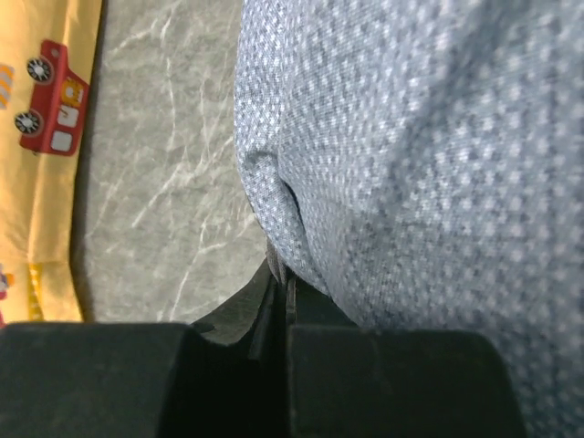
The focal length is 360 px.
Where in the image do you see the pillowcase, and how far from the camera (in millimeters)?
[274, 196], 110 millimeters

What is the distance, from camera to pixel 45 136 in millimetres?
331

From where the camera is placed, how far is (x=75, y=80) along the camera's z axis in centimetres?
34.2

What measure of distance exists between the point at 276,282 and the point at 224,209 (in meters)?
0.20

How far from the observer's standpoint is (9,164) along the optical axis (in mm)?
317

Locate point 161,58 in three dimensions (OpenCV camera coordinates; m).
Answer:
(-0.127, -0.145, 0.326)

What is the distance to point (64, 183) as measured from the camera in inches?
13.70

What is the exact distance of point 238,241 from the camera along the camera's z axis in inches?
11.38

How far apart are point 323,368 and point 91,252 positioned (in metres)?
0.40

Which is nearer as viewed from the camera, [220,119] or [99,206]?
[220,119]

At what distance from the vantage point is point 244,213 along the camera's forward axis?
0.941 ft

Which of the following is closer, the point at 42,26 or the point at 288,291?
the point at 288,291

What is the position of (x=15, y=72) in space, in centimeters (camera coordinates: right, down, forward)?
(-25.0, -12.7, 31.2)

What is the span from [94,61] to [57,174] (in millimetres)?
122

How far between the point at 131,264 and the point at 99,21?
248 mm

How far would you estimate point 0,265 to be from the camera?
0.33 m

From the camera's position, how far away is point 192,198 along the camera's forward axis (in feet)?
1.01

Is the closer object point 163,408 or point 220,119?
point 163,408
